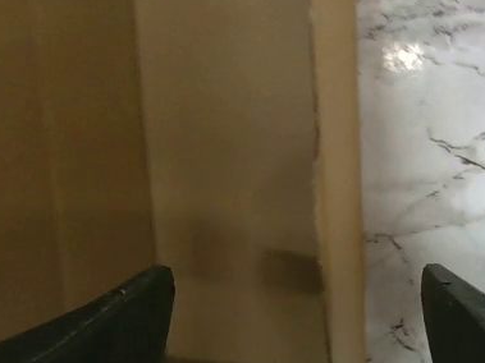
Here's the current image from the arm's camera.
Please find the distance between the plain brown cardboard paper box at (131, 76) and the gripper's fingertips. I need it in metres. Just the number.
0.108
